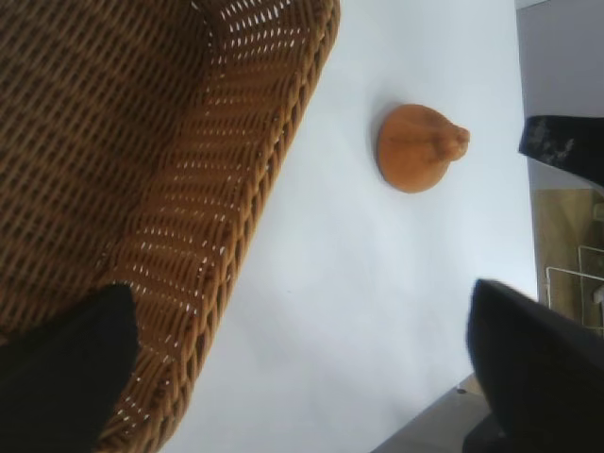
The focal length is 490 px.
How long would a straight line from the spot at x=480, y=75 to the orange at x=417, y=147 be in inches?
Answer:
8.7 inches.
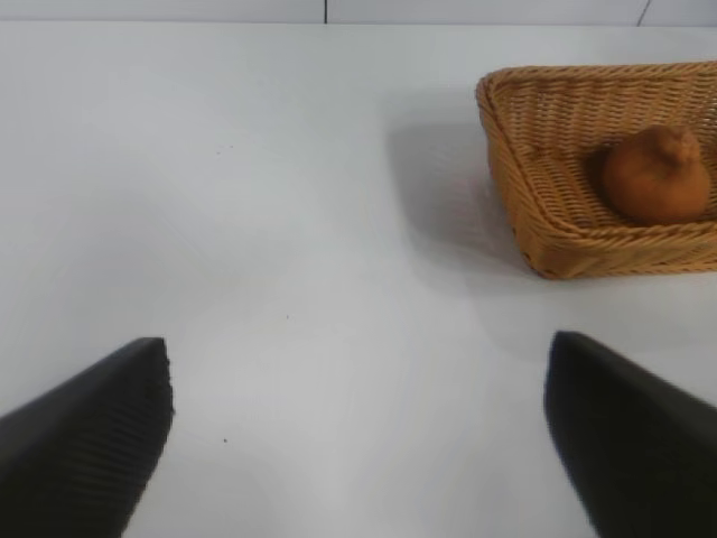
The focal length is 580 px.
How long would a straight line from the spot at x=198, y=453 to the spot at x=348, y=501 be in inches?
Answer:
3.8 inches.
